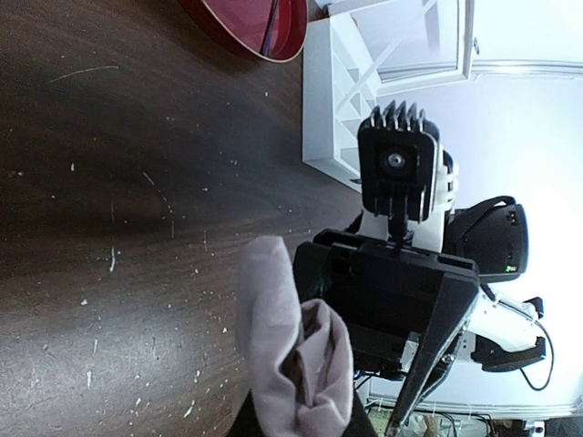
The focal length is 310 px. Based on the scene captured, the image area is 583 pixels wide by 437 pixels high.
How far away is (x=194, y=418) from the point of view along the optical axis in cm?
22.6

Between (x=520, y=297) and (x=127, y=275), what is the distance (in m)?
0.90

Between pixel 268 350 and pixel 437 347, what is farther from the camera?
pixel 437 347

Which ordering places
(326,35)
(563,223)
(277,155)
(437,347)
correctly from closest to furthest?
1. (437,347)
2. (277,155)
3. (326,35)
4. (563,223)

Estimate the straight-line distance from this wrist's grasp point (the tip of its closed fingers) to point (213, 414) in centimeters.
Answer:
21.9

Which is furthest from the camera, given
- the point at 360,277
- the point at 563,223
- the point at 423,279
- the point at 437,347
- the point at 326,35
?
the point at 563,223

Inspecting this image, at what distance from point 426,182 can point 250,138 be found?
0.23 meters

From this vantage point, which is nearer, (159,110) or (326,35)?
(159,110)

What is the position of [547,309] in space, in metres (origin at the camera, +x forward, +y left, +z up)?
(0.642, -0.692, -0.229)

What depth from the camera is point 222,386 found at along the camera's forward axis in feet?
0.87

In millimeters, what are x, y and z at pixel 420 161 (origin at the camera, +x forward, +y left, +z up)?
(131, -55, 30)

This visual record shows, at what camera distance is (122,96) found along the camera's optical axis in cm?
17.3

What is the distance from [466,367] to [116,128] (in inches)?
37.72

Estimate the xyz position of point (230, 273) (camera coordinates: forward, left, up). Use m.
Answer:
(0.285, 0.067, -0.044)

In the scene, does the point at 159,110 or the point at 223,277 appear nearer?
the point at 159,110

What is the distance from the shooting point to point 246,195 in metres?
0.31

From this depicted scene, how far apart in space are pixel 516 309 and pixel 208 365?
0.35m

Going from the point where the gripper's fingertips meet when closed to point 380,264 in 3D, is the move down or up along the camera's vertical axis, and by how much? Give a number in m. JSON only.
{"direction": "up", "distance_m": 0.032}

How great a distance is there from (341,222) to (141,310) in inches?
17.83

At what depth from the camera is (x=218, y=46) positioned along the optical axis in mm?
260

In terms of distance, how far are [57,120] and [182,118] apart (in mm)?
108

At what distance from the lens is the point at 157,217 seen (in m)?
0.21

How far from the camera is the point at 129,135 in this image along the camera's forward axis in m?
0.18

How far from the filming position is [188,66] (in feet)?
0.75

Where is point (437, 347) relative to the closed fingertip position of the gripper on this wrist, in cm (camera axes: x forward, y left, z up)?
(2.8, -6.1, -0.2)

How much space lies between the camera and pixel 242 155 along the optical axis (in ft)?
1.00

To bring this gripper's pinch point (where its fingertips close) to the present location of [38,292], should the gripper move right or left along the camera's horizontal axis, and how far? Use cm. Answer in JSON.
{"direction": "left", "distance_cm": 14.5}
